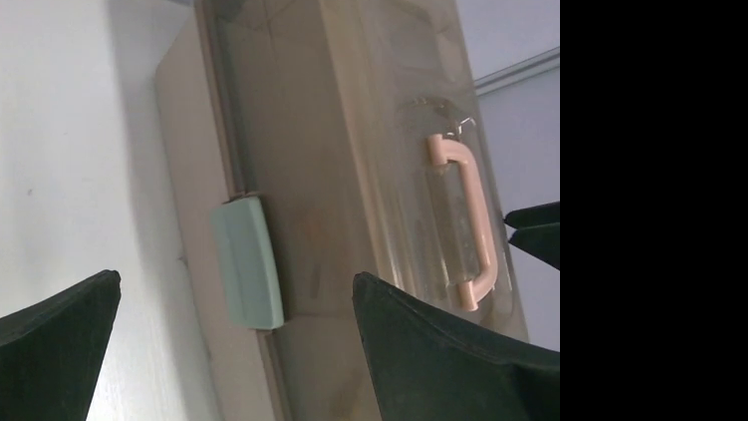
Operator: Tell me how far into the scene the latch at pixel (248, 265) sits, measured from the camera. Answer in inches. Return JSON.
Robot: {"result_in": 10.8}
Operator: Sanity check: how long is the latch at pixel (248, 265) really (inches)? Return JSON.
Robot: {"result_in": 3.7}
